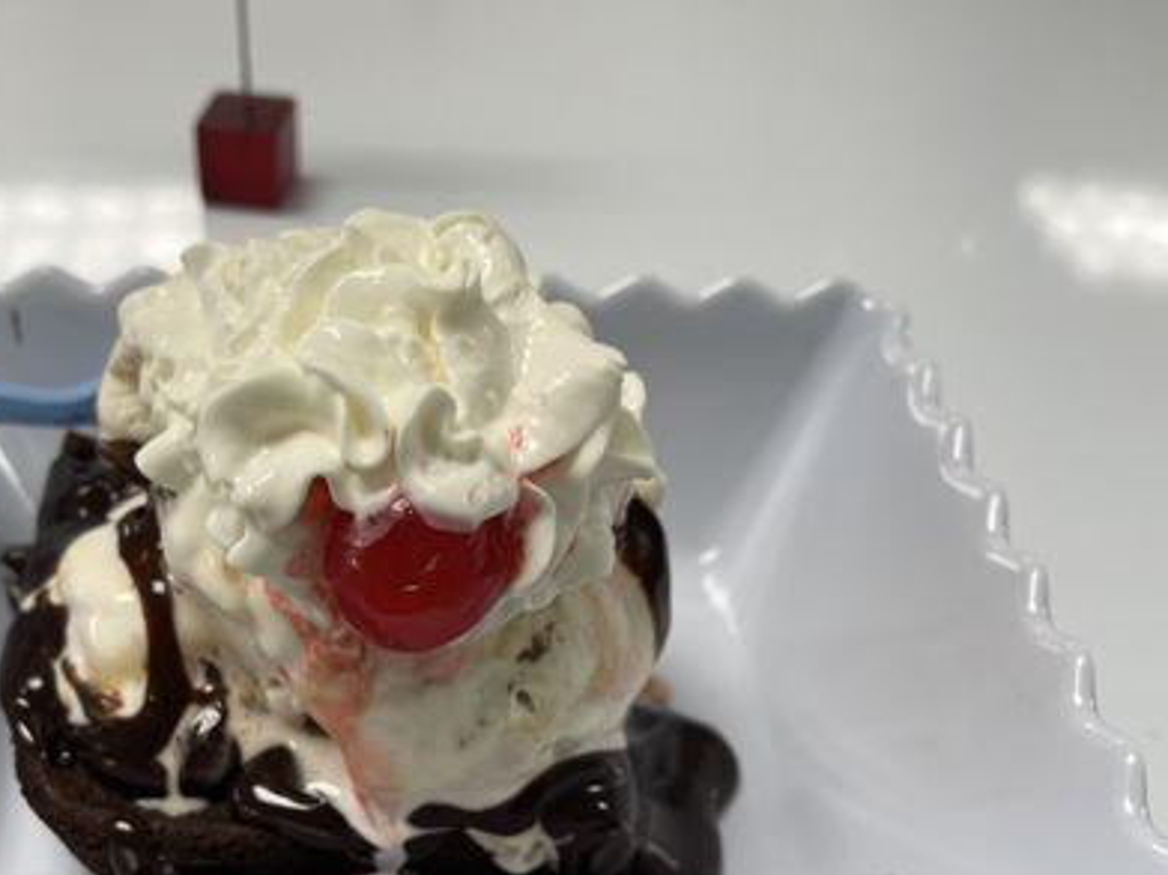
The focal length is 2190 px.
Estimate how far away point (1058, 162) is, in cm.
44.1
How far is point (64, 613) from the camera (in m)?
0.29
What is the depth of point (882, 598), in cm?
31.1
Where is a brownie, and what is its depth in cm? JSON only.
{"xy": [267, 792], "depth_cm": 27.2}
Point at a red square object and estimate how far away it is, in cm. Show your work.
Location: (246, 147)
Edges: (246, 204), (252, 94)
Size in pixels = √((252 − 246)² + (204 − 94)²) = 110 px
True size ≈ 2.1 cm
Depth = focal length × true size ÷ size in pixels = 2190 × 2.1 ÷ 110 = 41.8 cm
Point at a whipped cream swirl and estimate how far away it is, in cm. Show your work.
Location: (374, 404)
Edges: (106, 386), (637, 422)
Size in pixels = √((637 − 106)² + (422 − 386)²) = 532 px
True size ≈ 6.1 cm
Depth = focal length × true size ÷ size in pixels = 2190 × 6.1 ÷ 532 = 25.1 cm
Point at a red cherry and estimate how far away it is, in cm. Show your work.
Location: (416, 574)
Edges: (324, 577), (518, 568)
Size in pixels = √((518 − 324)² + (577 − 568)²) = 194 px
True size ≈ 2.2 cm
Depth = focal length × true size ÷ size in pixels = 2190 × 2.2 ÷ 194 = 24.8 cm
